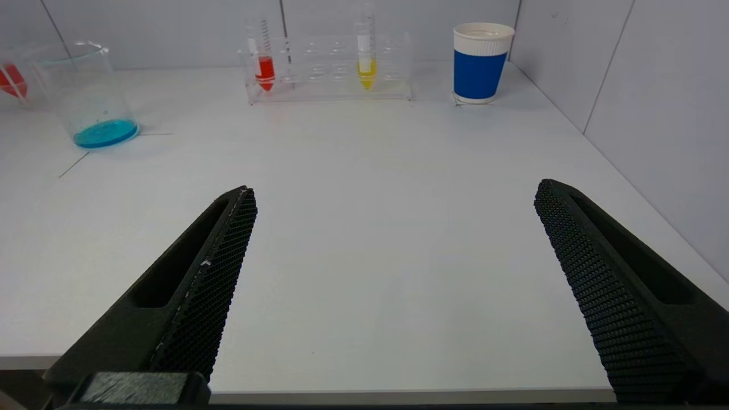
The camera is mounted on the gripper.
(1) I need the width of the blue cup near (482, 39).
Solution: ~6.4 cm
